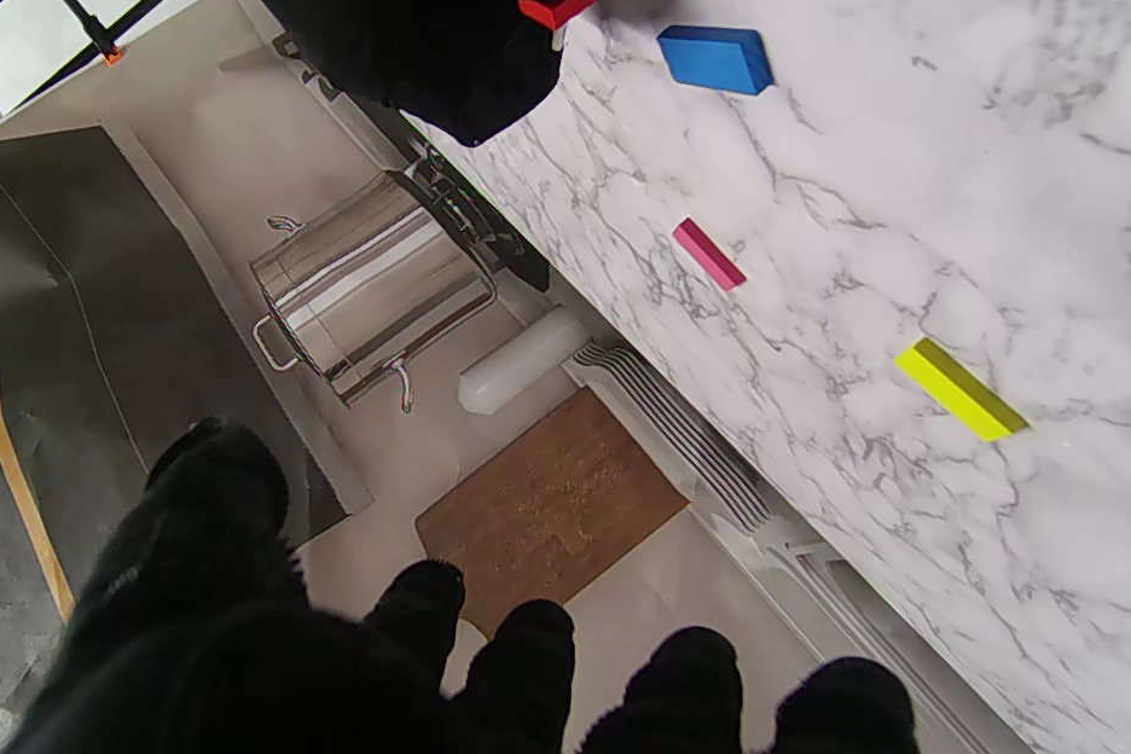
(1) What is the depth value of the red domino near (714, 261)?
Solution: 34.4 centimetres
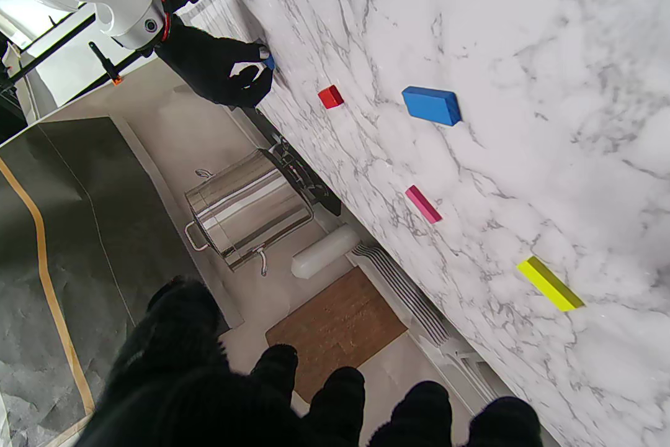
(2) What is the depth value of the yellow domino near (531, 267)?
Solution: 24.1 centimetres
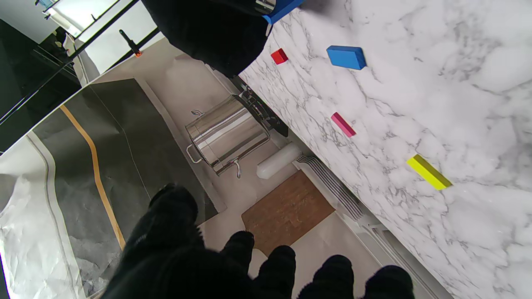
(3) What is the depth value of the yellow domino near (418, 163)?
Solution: 24.2 centimetres
